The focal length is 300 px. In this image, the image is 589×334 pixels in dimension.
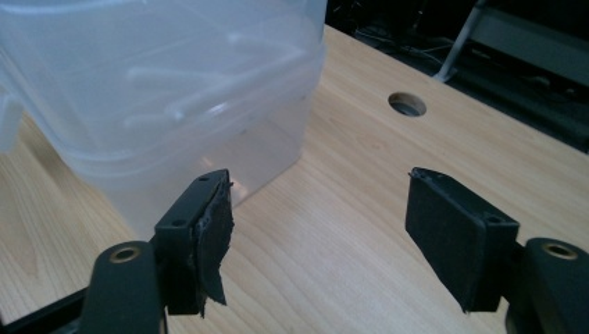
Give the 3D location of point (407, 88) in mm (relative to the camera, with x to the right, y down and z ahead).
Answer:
(153, -106, 406)

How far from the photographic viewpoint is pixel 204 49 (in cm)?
16.0

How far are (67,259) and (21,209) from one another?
6.7cm

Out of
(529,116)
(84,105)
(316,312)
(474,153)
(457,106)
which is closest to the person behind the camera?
(84,105)

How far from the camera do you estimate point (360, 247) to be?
0.826ft

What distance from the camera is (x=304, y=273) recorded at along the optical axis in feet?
0.765

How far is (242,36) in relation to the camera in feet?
0.569

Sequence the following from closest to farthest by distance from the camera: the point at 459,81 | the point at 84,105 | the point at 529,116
1. the point at 84,105
2. the point at 529,116
3. the point at 459,81

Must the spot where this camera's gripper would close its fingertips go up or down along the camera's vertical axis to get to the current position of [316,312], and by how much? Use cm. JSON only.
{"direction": "down", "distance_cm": 9.8}

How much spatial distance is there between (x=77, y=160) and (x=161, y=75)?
0.191 ft

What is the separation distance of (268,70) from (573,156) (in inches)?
14.85

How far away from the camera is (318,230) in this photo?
0.258 m

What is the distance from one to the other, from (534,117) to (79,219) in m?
1.816

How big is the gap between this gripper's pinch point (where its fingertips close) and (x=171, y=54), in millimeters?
99

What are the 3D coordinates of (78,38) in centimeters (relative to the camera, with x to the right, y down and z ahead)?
(-8.5, -5.1, 11.8)

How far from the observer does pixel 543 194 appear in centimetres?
30.8

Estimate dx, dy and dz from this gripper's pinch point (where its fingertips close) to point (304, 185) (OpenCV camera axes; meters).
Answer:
(0.002, 0.011, 0.174)

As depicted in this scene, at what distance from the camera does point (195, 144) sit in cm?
17.7

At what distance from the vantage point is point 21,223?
0.775ft

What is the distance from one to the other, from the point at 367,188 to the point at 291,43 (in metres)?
0.155

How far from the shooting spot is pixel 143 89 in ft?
0.476

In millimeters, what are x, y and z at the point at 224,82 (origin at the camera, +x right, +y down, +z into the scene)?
(-41, -49, 176)

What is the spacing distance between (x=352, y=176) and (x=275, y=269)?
0.394ft

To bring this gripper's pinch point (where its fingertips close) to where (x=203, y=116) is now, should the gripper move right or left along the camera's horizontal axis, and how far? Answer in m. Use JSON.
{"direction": "left", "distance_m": 0.061}

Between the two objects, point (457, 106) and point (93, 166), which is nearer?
point (93, 166)

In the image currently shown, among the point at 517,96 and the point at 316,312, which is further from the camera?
the point at 517,96
